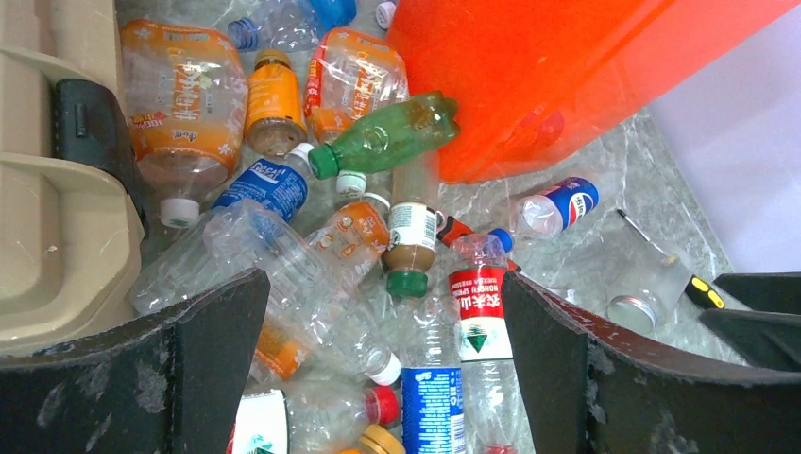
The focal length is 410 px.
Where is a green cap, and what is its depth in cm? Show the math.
Position in the image: (407, 283)
Edges: (386, 283), (426, 283)
Span in pixels = 426 - 386 = 40 px
Real span ≈ 3.9 cm
Distance = focal length * real span / span in pixels = 410 * 3.9 / 40 = 40.0 cm
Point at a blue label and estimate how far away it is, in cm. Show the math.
Position in the image: (429, 383)
Edges: (402, 411), (463, 410)
Span in pixels = sqrt((463 - 402)^2 + (411 - 410)^2) = 61 px
Real span ≈ 5.3 cm
Distance = focal length * real span / span in pixels = 410 * 5.3 / 61 = 35.6 cm
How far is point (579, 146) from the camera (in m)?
0.549
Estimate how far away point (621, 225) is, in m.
0.604
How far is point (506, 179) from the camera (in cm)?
55.7
